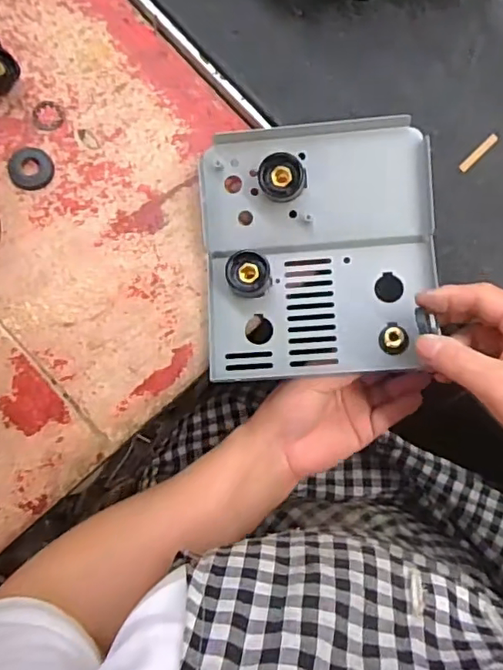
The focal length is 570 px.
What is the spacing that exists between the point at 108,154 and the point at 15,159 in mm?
67

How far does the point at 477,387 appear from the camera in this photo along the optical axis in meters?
0.31

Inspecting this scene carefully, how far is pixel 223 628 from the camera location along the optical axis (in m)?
0.25

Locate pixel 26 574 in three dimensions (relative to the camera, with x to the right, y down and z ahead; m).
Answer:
(-0.135, 0.143, 0.349)

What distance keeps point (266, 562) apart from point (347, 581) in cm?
4.2

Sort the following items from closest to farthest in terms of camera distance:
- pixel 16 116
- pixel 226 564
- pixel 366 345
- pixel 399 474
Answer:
pixel 226 564 → pixel 366 345 → pixel 16 116 → pixel 399 474

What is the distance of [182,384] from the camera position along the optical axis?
1.319 feet

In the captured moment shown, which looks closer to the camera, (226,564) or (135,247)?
(226,564)

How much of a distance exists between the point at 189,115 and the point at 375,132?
143 millimetres

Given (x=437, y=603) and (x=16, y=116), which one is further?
(x=16, y=116)

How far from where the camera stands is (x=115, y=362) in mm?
402

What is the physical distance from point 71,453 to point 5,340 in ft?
0.30

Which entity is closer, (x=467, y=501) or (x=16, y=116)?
(x=16, y=116)

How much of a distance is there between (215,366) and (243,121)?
0.19m

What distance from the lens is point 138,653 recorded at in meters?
0.24

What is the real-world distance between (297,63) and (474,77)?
0.13 meters

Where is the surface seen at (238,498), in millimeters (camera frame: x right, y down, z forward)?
(-9, 110, 386)

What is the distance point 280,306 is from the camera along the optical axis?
401mm

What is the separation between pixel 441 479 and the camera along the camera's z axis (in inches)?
20.43

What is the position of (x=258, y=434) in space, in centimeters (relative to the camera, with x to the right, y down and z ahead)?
(0.5, 6.9, 39.5)

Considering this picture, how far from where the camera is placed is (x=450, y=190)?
0.40 meters

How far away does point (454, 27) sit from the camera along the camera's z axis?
1.389 feet

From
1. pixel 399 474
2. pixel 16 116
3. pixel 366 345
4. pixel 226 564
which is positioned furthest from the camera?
pixel 399 474
